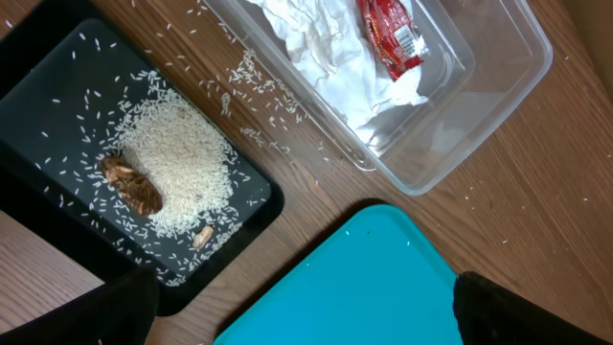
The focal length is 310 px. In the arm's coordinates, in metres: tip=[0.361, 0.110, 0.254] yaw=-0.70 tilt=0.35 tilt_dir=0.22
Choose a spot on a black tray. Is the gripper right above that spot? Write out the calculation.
Black tray: pixel (48, 76)
Going straight down, the gripper lands at: (258, 164)
Error right in the picture ≈ -0.188 m
Error up in the picture ≈ 0.087 m
Picture right, in the arm's axes = (cos(yaw), sin(yaw)) = (cos(-0.70), sin(-0.70)) = (0.765, -0.644)
Picture up, in the arm's axes = (-sin(yaw), cos(yaw)) = (0.644, 0.765)
Move = error right × picture right + error up × picture up = -0.188 × (0.765, -0.644) + 0.087 × (0.644, 0.765) = (-0.088, 0.188) m
Target = tip + move = (0.361, 0.110) + (-0.088, 0.188) = (0.273, 0.298) m
Length of the move = √((-0.088)² + 0.188²) = 0.208 m
Lined up (within 0.02 m)? 0.208 ≥ 0.02, so no
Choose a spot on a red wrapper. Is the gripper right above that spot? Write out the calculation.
Red wrapper: pixel (397, 39)
Going straight down, the gripper lands at: (258, 164)
Error right in the picture ≈ 0.140 m
Error up in the picture ≈ 0.130 m
Picture right, in the arm's axes = (cos(yaw), sin(yaw)) = (cos(-0.70), sin(-0.70)) = (0.765, -0.644)
Picture up, in the arm's axes = (-sin(yaw), cos(yaw)) = (0.644, 0.765)
Move = error right × picture right + error up × picture up = 0.140 × (0.765, -0.644) + 0.130 × (0.644, 0.765) = (0.191, 0.009) m
Target = tip + move = (0.361, 0.110) + (0.191, 0.009) = (0.552, 0.119) m
Length of the move = √(0.191² + 0.009²) = 0.191 m
Lined up (within 0.02 m)? 0.191 ≥ 0.02, so no
